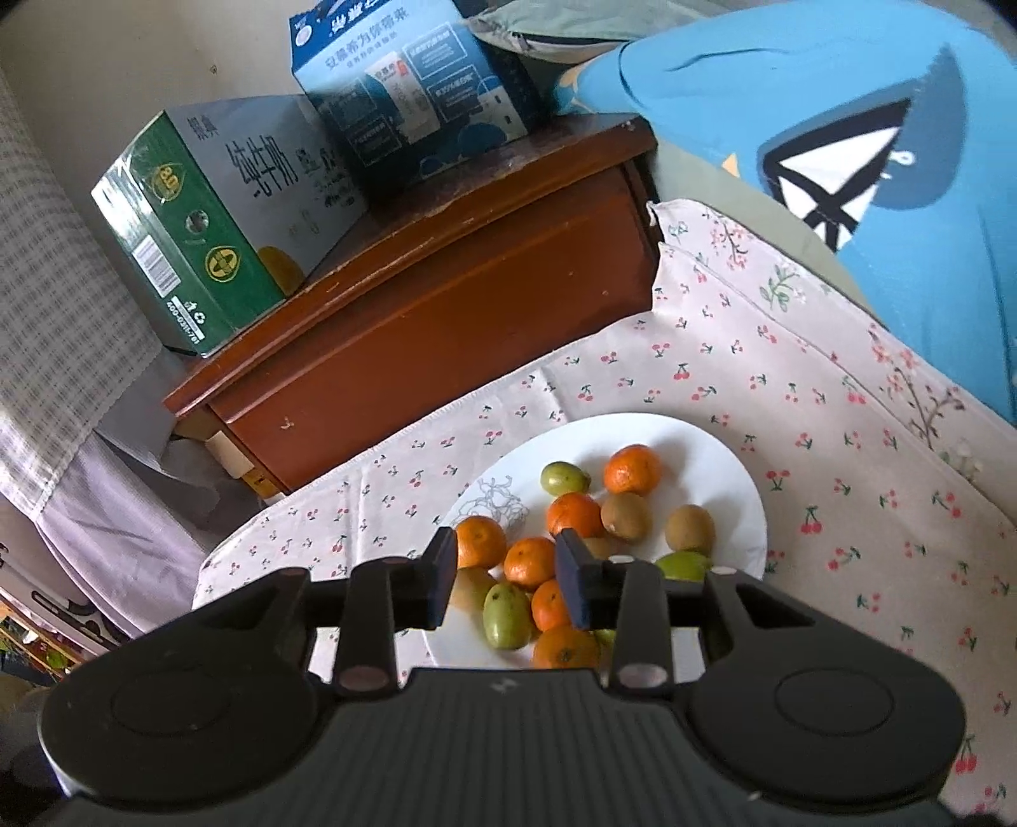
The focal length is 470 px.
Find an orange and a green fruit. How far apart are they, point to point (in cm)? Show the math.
Orange: at (482, 538), depth ≈ 26.6 cm
Green fruit: at (559, 478), depth ≈ 28.0 cm
Gap across the image ≈ 5.7 cm
Depth gap = 28.0 - 26.6 = 1.4 cm
Straight-line distance = √(gap across the image² + depth gap²) = √(5.7² + 1.4²) = 5.9 cm
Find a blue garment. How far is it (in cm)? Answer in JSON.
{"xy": [852, 130], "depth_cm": 11.5}
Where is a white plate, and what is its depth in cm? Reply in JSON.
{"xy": [704, 475], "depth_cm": 24.8}
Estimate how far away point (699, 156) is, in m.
0.243
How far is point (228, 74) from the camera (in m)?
0.491
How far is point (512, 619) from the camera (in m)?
0.223
